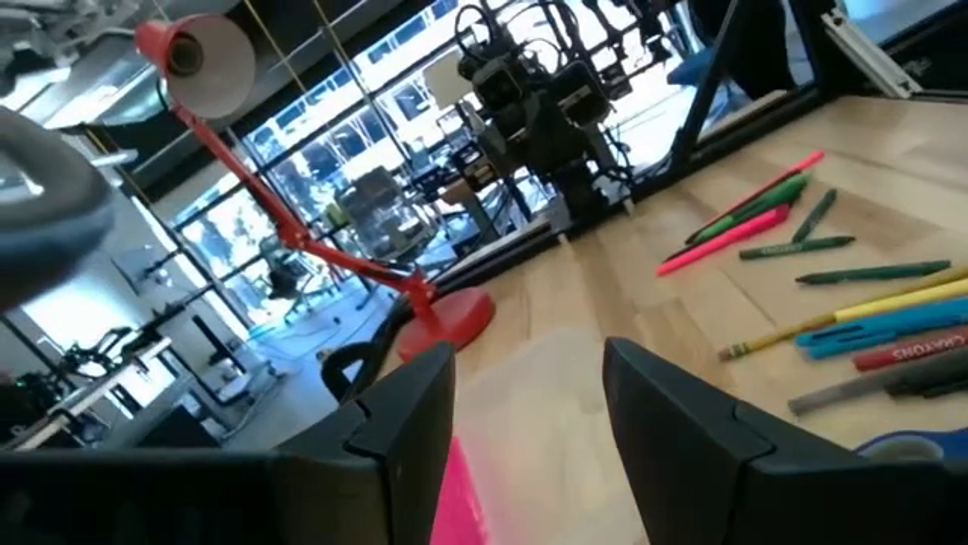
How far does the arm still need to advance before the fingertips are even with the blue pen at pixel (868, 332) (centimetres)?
That'd be 16.6 cm.
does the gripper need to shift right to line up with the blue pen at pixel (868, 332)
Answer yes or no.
yes
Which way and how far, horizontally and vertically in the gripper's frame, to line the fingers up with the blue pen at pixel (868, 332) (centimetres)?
It's 21.8 cm to the right and 7.4 cm down in the gripper's frame.
